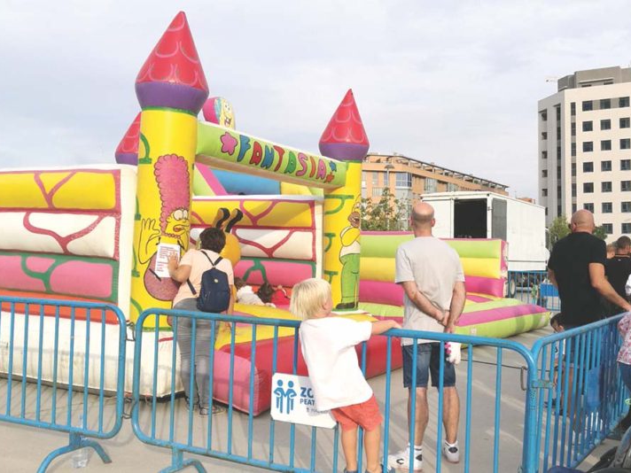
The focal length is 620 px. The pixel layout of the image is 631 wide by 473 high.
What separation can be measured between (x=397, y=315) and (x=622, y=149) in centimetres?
5502

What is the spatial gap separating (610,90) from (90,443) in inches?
2421

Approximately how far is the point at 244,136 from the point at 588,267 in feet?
11.4

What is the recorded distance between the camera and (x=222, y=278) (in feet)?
15.7

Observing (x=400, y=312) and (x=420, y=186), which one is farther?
(x=420, y=186)

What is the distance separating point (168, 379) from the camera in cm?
507

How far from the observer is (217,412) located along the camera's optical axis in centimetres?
500

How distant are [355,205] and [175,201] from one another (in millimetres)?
3448

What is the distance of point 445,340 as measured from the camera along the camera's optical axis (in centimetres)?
297

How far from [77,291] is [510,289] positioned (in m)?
10.2

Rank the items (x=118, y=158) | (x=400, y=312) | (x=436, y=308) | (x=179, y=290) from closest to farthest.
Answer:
(x=436, y=308) < (x=179, y=290) < (x=400, y=312) < (x=118, y=158)

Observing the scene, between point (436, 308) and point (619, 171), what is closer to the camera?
point (436, 308)

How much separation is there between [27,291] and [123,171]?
1.62m

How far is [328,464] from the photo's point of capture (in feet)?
12.7

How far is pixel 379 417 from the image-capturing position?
304 cm

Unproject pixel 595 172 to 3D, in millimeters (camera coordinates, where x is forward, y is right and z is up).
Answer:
(56769, 25907, 5934)

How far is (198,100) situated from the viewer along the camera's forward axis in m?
5.36

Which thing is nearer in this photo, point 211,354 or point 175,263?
point 211,354

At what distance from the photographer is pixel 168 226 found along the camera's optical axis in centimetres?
516

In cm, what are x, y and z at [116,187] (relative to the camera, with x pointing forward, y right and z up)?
(531, -171, 42)

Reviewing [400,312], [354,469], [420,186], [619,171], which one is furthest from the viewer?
[420,186]

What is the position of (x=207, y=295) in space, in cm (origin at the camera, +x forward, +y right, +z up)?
(471, -82, -45)

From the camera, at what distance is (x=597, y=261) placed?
175 inches
